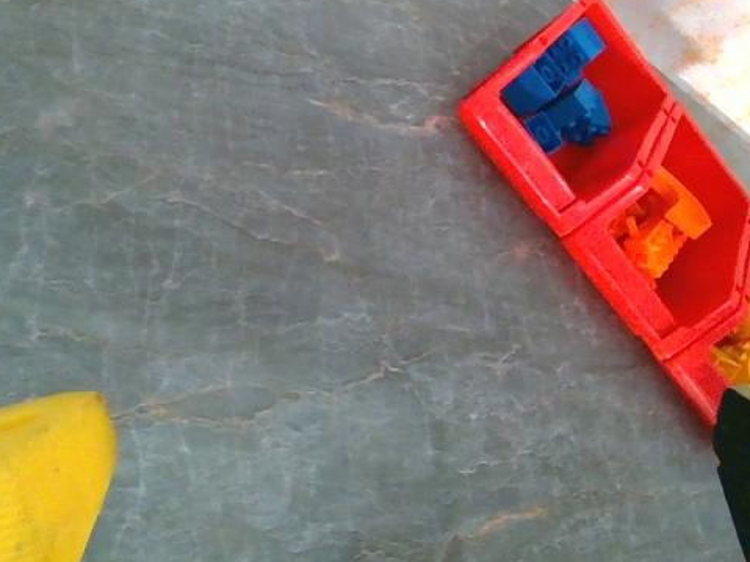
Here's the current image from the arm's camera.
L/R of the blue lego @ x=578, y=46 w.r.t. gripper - Right.
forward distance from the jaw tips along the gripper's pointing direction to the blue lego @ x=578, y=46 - 42.1 centimeters.
